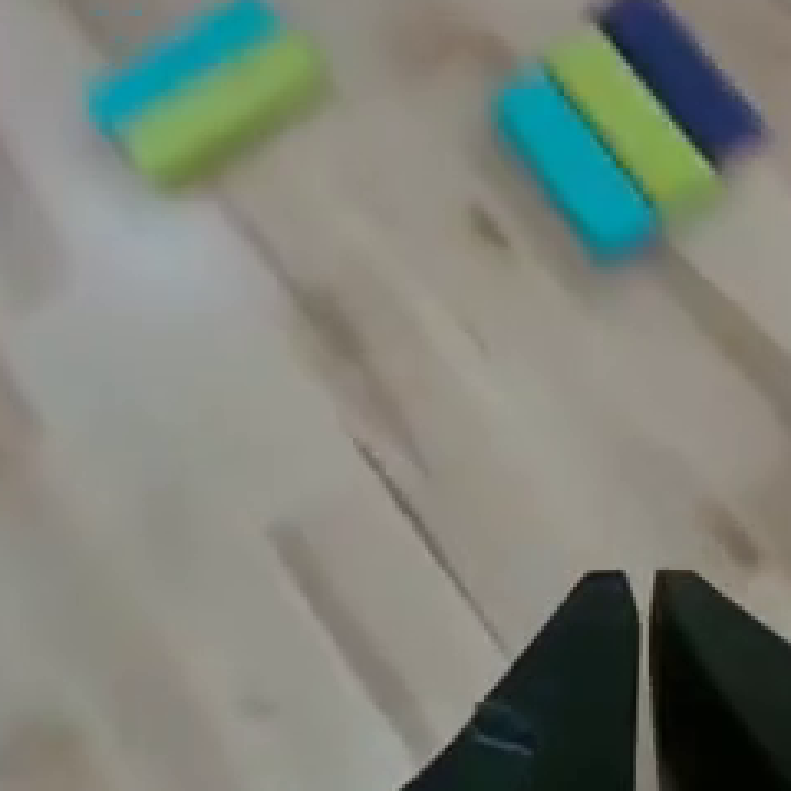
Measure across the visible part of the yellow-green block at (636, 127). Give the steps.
Actual size ≈ 7.9 cm
Opposite edges: (567, 41), (699, 206)
Apparent size = √((699 - 567)² + (206 - 41)²) = 211 px
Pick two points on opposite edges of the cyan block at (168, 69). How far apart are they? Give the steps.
Actual size ≈ 7.9 cm
Opposite edges: (92, 119), (269, 5)
Apparent size = √((269 - 92)² + (119 - 5)²) = 211 px
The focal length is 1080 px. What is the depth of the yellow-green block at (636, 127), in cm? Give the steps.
Distance = focal length × actual size / apparent size = 1080 × 7.9 / 211 = 40.4 cm
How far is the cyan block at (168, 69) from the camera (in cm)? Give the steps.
Distance = focal length × actual size / apparent size = 1080 × 7.9 / 211 = 40.4 cm
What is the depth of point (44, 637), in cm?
36.8
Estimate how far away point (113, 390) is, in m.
0.388
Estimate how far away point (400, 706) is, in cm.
35.2
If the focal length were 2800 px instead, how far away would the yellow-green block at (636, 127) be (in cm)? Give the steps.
Distance = focal length × actual size / apparent size = 2800 × 7.9 / 211 = 104.8 cm
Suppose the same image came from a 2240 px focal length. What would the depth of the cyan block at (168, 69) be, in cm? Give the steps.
Distance = focal length × actual size / apparent size = 2240 × 7.9 / 211 = 83.9 cm
